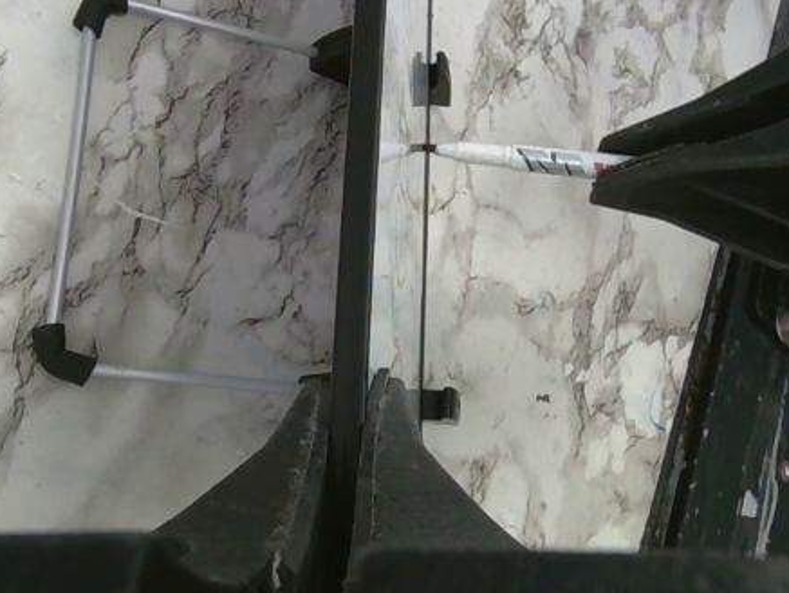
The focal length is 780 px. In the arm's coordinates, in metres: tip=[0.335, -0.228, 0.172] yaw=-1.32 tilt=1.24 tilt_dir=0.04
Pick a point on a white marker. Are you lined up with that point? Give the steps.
White marker: at (547, 161)
Spot straight below the gripper: (133, 469)
Error right in the image ≈ 0.122 m
Error up in the image ≈ 0.113 m
Image right, in the arm's axes = (cos(yaw), sin(yaw)) = (cos(-1.32), sin(-1.32)) = (0.248, -0.969)
Image up, in the arm's axes = (-sin(yaw), cos(yaw)) = (0.969, 0.248)
Move = error right * image right + error up * image up = 0.122 * (0.248, -0.969) + 0.113 * (0.969, 0.248) = (0.140, -0.090) m
Target = tip + move = (0.335, -0.228) + (0.140, -0.090) = (0.475, -0.318) m
Distance to move = sqrt(0.140^2 + (-0.090)^2) = 0.166 m
Lined up (within 0.02 m)? 0.166 >= 0.02, so no
